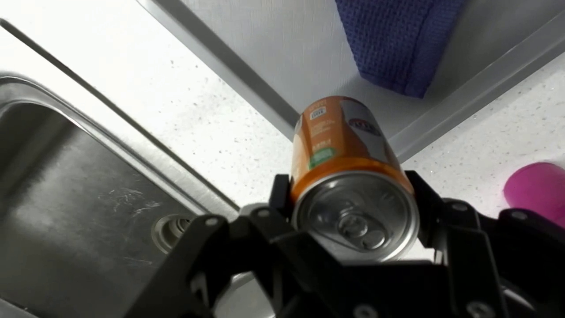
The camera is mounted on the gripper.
what depth is the spot at [435, 237] at
Answer in inches. A rough figure will do. Tell me briefly.
Answer: Approximately 5 inches.
Please compute the straight-line distance between the spot at [499, 107] and the orange can near [353, 176]. Answer in inches. A rough figure will do. Tell me briefly.
Answer: Estimated: 9 inches.
Which is the closer of the two, the spot at [538, 22] or the orange can near [353, 176]? Answer in a sentence.
Answer: The orange can near [353, 176] is closer to the camera.
Is the spot at [265, 37] nearer to the point the photo was taken from than the spot at [215, 142]? True or false?
Answer: true
How far back from the lens is the spot at [464, 85]? Answer in inches. A rough figure will do. Tell me briefly.
Answer: About 11 inches from the camera.
How far is the spot at [499, 107] from where the picture was taken? Answer in inches. A rough figure will do. Tell me briefly.
Answer: About 11 inches from the camera.
